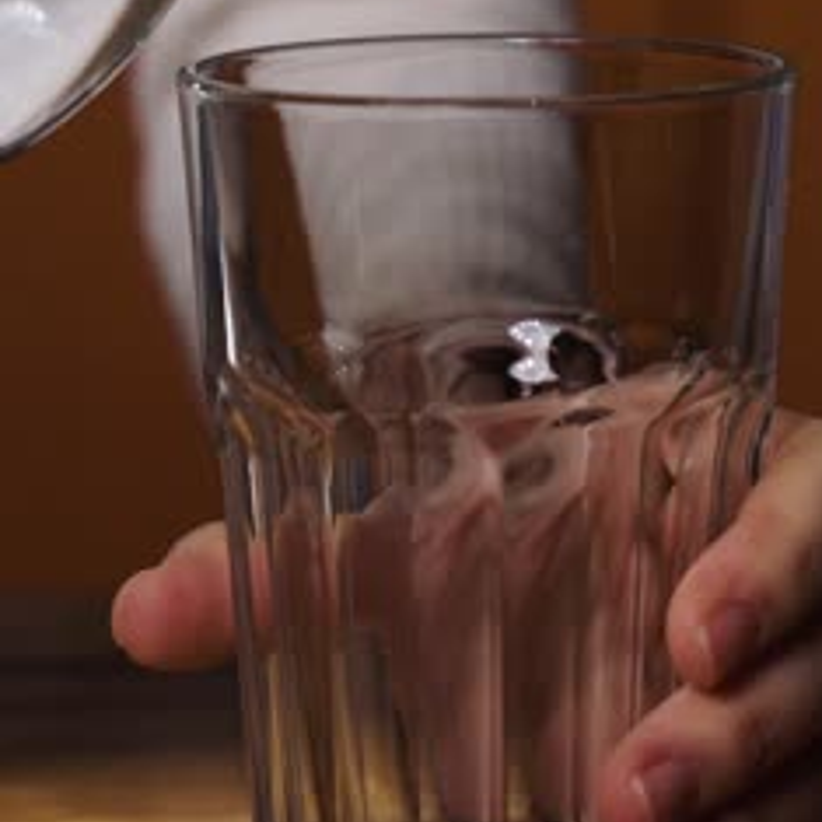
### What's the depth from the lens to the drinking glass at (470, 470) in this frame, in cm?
82.3 cm

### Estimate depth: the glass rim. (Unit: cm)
84.8 cm

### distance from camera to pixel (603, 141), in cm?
80.8 cm

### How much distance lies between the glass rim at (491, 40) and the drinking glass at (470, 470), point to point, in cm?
6.7 cm

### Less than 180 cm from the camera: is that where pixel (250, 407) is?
yes

